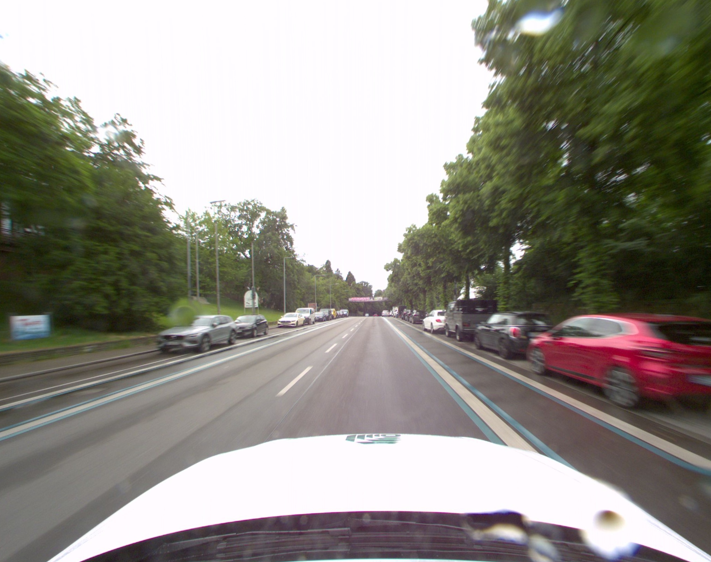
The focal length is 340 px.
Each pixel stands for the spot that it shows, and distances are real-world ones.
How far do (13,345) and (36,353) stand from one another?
109 centimetres

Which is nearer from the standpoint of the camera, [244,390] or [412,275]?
[244,390]

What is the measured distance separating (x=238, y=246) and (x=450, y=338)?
145 ft

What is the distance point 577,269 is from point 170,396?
1192 centimetres

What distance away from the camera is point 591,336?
5796 millimetres

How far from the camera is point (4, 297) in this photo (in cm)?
1780

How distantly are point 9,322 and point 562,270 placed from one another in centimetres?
2876

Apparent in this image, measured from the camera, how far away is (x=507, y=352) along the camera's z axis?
31.9 feet

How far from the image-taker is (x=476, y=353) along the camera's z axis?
1076 centimetres

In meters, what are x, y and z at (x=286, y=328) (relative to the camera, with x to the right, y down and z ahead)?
(-6.02, 4.21, 30.10)

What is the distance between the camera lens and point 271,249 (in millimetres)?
53143

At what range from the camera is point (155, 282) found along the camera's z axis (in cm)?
1841

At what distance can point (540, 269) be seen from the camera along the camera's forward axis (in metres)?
26.4

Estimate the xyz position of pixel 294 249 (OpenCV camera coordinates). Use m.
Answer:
(-10.53, -5.28, 60.61)

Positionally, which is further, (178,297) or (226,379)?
(178,297)

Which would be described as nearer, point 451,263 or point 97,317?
point 97,317

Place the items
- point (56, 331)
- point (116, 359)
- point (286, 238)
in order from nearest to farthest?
point (116, 359)
point (56, 331)
point (286, 238)

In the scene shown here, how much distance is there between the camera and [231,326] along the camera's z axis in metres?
17.0

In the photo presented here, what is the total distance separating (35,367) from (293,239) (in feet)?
168

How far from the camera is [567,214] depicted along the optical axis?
421 inches

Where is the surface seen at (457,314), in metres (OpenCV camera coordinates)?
(4.91, 1.62, 15.86)

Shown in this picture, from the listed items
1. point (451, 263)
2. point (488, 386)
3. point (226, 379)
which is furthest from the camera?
point (451, 263)

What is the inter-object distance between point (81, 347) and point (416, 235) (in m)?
20.2
